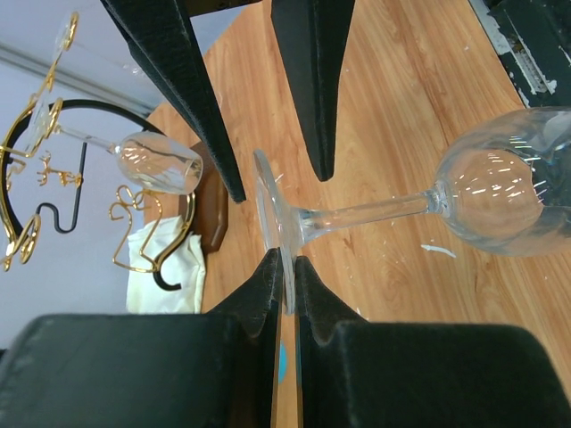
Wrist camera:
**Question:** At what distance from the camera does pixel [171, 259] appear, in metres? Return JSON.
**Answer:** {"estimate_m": 0.582}

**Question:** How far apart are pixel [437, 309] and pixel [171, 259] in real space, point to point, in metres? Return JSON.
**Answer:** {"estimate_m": 0.426}

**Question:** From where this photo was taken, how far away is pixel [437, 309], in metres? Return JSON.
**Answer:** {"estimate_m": 0.317}

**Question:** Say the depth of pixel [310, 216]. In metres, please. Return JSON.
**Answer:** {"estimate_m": 0.143}

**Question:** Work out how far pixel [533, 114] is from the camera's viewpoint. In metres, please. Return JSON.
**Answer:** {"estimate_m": 0.154}

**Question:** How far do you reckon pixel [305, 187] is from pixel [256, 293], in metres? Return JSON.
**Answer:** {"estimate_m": 0.368}

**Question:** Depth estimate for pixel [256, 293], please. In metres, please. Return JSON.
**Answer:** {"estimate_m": 0.097}

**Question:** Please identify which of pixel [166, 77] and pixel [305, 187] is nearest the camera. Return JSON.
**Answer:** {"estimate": "pixel [166, 77]"}

